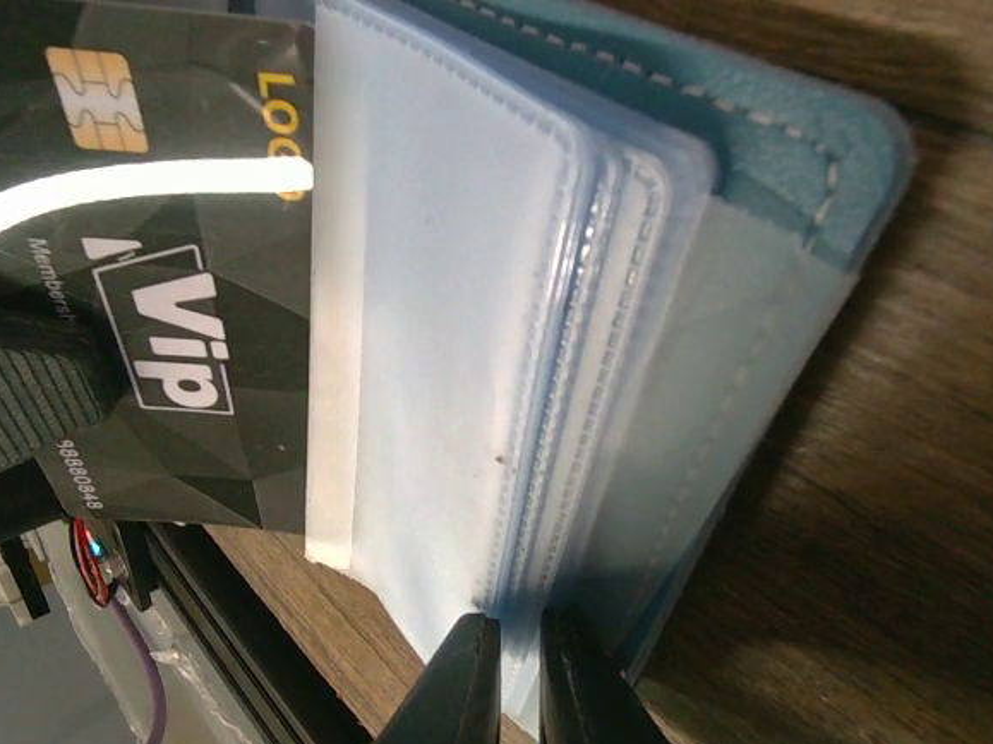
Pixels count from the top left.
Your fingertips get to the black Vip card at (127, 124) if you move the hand 0.048 metres left, 0.069 metres up and 0.014 metres forward.
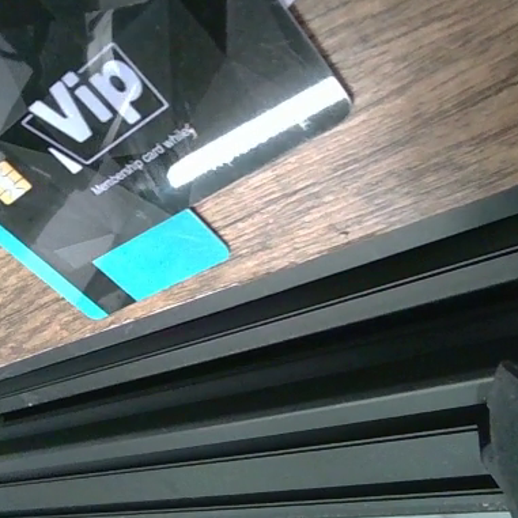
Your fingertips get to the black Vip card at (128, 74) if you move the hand 0.022 metres left, 0.053 metres up and 0.025 metres forward.
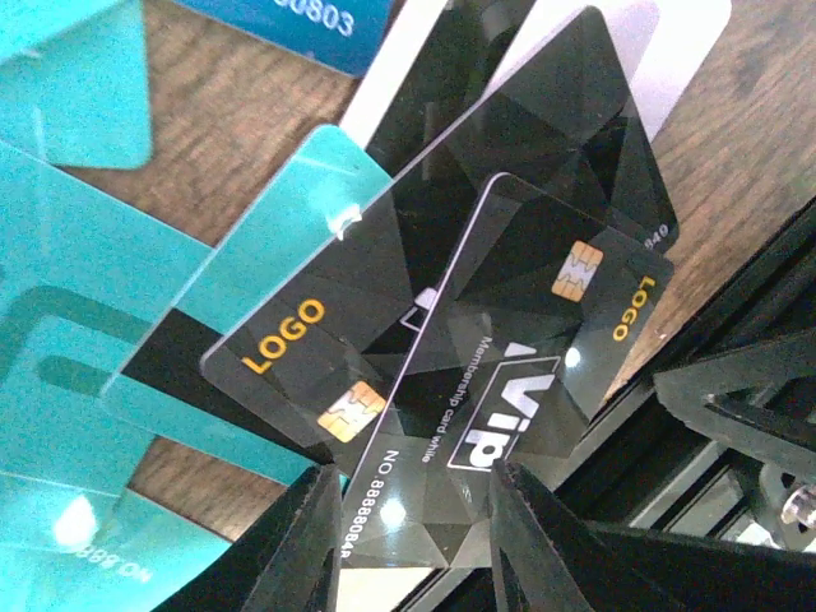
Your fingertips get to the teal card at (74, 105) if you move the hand 0.041 metres left, 0.069 metres up and 0.008 metres back.
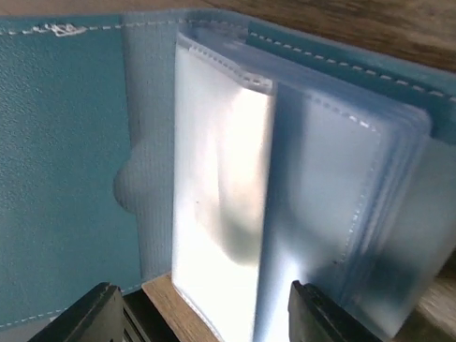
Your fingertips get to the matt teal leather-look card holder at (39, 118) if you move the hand 0.045 metres left, 0.043 metres up and 0.022 metres forward.
